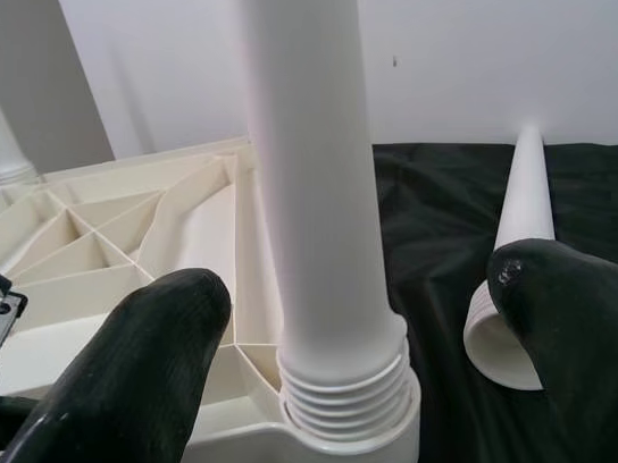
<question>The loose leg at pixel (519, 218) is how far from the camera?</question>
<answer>About 330 millimeters</answer>
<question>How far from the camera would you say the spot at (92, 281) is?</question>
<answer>About 321 millimeters</answer>
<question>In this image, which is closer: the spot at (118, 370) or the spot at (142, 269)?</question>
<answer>The spot at (118, 370)</answer>
